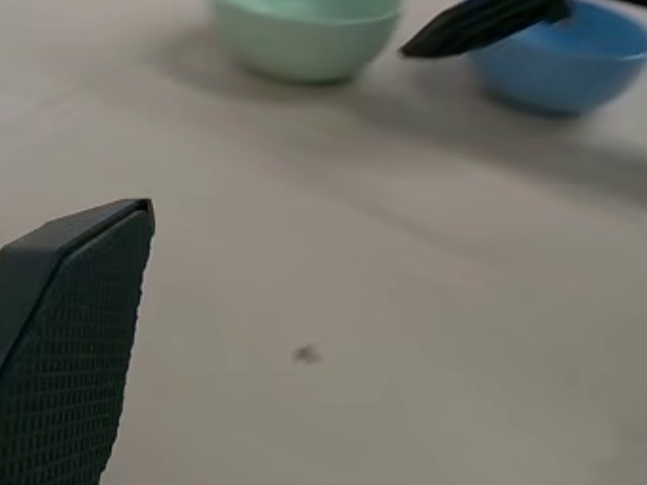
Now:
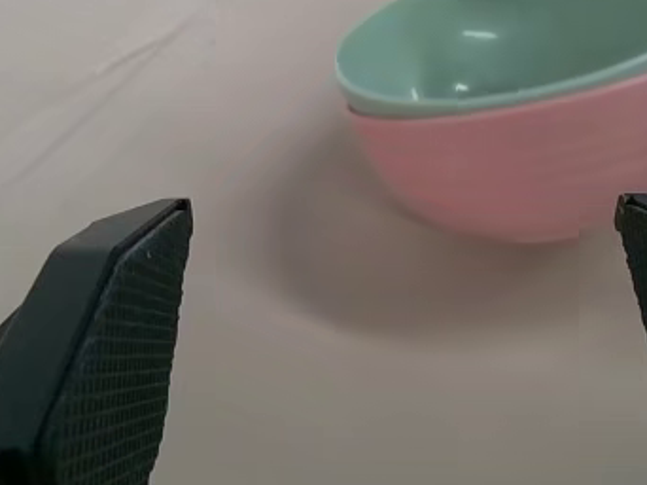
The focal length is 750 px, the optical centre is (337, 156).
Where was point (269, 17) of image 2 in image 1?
[108, 149]
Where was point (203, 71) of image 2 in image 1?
[20, 191]
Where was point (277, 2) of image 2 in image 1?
[121, 135]
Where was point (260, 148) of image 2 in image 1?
hidden
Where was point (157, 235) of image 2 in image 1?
on the gripper
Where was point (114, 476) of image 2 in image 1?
on the gripper
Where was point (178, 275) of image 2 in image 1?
on the gripper
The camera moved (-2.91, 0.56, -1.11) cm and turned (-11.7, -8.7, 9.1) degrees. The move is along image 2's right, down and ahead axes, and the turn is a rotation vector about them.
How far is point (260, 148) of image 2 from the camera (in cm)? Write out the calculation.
Match in image 1: hidden, so can't triangulate
Depth by eye ~ 32.8 cm
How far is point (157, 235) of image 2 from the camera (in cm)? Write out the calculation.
Match in image 1: it moves with the camera, so can't triangulate
Depth by eye ~ 8.7 cm
